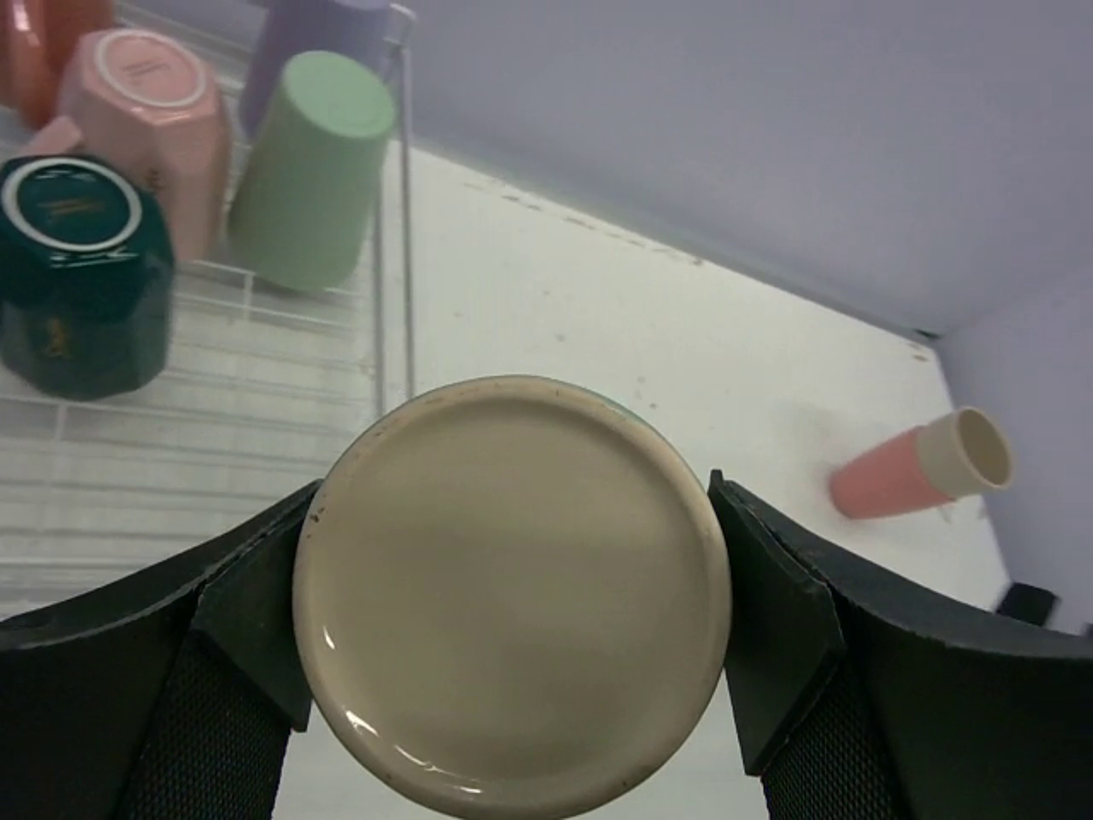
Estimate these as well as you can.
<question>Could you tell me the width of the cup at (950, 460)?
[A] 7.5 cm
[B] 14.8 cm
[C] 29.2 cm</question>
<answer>A</answer>
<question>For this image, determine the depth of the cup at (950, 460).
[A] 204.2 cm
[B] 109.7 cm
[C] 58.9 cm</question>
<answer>C</answer>
